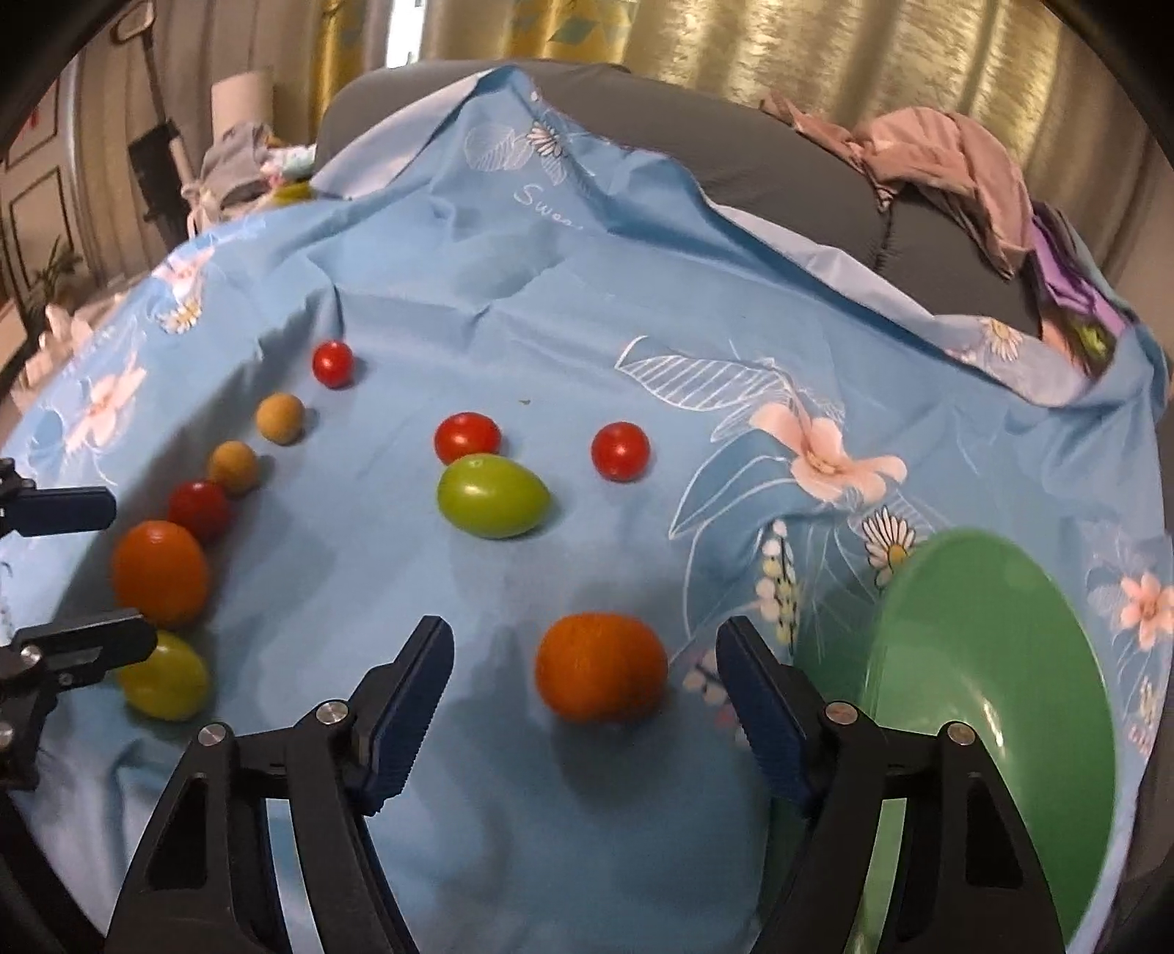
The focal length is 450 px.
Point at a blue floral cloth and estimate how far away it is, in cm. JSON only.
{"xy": [523, 269], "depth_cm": 29.4}
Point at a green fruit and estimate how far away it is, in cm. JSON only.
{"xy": [486, 494], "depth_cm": 16.8}
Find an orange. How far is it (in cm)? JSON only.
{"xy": [601, 667], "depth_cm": 12.3}
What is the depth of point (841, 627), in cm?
18.0
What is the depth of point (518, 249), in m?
0.302
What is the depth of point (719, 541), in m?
0.183
